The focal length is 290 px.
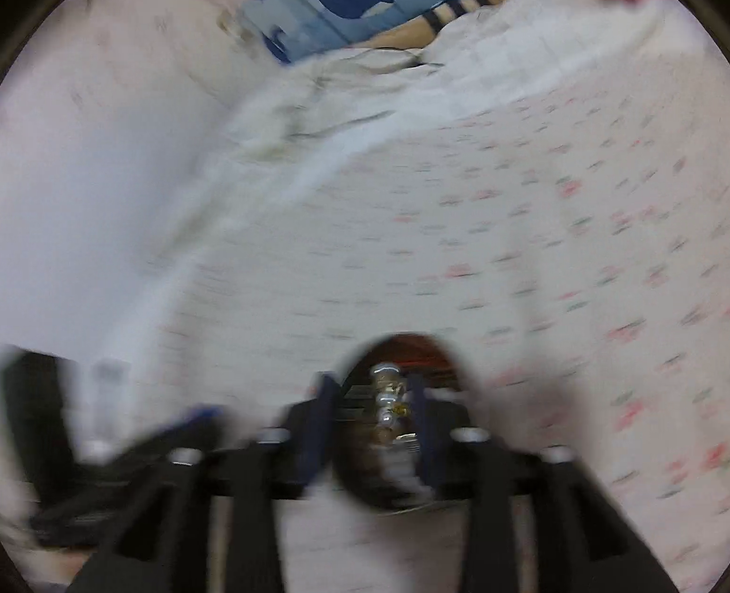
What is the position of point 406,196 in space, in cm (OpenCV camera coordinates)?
(4.2, -10.2, 28.3)

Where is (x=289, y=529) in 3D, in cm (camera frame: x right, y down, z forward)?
(-6.1, 18.1, 16.8)

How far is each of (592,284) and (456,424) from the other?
120 millimetres

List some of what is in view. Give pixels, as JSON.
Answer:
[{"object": "bowl", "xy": [351, 480]}, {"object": "pale bead bracelet", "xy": [389, 405]}]

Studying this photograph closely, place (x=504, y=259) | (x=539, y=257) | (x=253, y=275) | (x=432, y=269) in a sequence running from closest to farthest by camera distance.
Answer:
(x=539, y=257), (x=504, y=259), (x=432, y=269), (x=253, y=275)

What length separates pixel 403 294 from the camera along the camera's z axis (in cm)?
23.1

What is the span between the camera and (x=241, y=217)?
1.942 feet

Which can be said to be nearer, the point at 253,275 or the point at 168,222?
the point at 253,275

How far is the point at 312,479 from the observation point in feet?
0.227

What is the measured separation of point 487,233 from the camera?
20.5 centimetres

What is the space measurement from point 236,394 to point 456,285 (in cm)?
26.6

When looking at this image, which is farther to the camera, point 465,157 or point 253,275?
point 253,275

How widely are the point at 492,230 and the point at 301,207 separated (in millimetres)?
332

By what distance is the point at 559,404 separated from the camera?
11.5cm

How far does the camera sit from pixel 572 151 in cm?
16.6

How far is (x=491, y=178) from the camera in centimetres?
22.0

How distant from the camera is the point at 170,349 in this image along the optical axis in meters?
0.378

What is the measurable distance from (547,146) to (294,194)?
43.4cm
